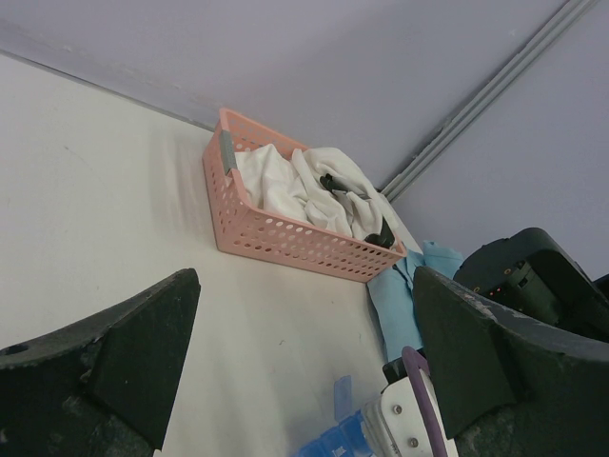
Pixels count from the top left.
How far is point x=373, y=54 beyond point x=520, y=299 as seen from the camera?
45.3 cm

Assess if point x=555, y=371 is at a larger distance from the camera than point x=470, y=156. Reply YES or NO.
NO

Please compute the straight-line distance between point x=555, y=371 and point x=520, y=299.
18.3 cm

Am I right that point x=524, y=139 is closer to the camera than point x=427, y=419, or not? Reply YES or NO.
NO

